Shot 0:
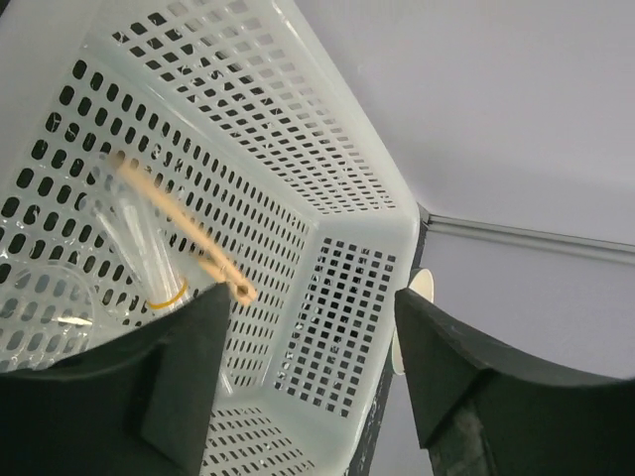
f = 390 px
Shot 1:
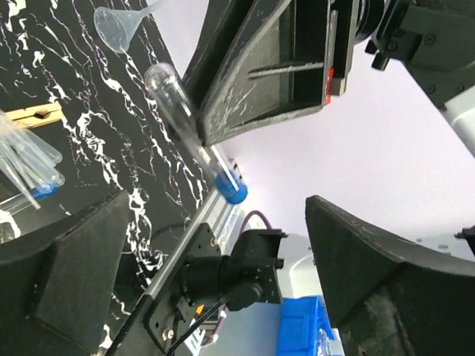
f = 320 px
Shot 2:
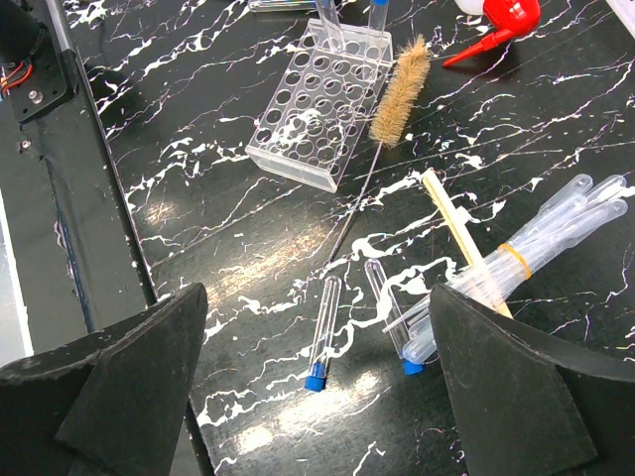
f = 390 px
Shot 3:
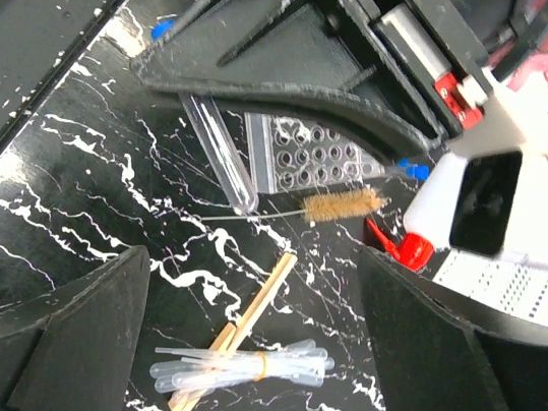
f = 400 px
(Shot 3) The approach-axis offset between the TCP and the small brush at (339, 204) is 17.5 centimeters.
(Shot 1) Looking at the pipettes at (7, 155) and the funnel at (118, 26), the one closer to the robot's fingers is the pipettes.
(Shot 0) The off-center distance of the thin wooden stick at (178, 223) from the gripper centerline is 9.5 centimeters to the left.
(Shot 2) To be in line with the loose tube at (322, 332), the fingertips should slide 0.3 centimeters to the right.
